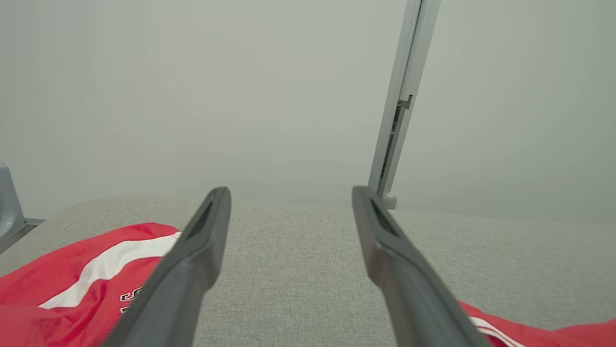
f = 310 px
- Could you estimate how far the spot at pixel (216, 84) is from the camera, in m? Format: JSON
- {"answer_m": 0.683}
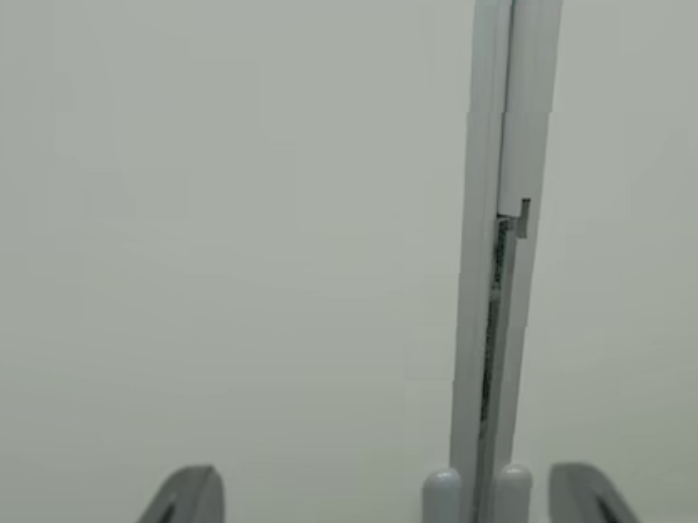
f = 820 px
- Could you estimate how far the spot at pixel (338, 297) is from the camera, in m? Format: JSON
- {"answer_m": 0.715}
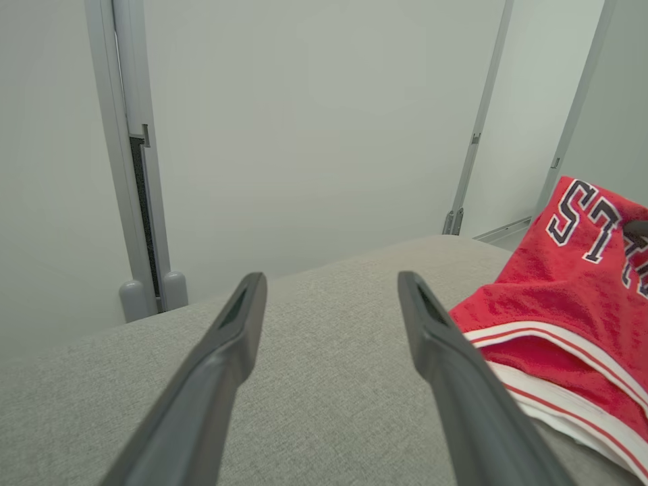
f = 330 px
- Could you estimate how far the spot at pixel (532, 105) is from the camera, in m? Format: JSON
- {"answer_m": 1.155}
